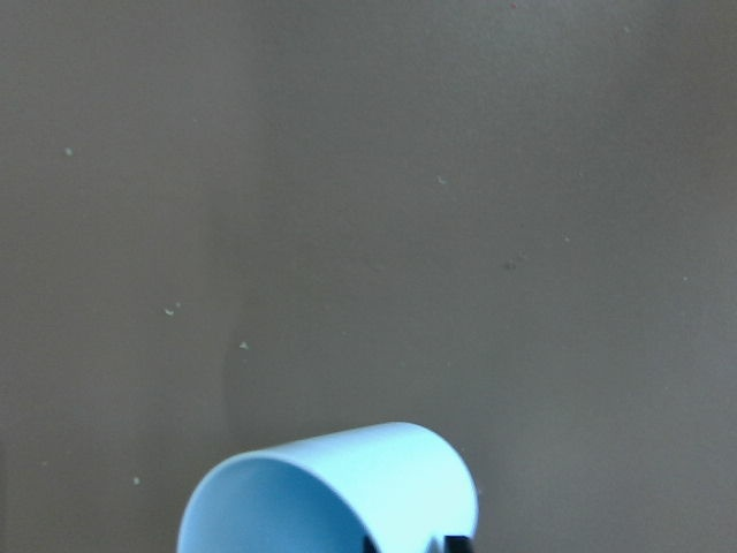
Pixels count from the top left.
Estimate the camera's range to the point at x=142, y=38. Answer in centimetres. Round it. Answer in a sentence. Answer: From the viewpoint of this photo, the point at x=142, y=38 is 23 cm away.
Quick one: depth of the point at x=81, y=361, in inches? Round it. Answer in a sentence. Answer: From where the picture was taken, the point at x=81, y=361 is about 9 in away.
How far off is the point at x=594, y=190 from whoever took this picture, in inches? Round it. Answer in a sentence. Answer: The z-distance from the camera to the point at x=594, y=190 is 8 in.
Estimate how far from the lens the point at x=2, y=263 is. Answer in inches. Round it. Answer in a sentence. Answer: The point at x=2, y=263 lies at roughly 9 in from the camera.
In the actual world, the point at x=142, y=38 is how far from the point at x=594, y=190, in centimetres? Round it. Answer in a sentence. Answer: distance from the point at x=142, y=38 to the point at x=594, y=190 is roughly 20 cm
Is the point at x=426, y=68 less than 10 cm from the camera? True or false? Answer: false
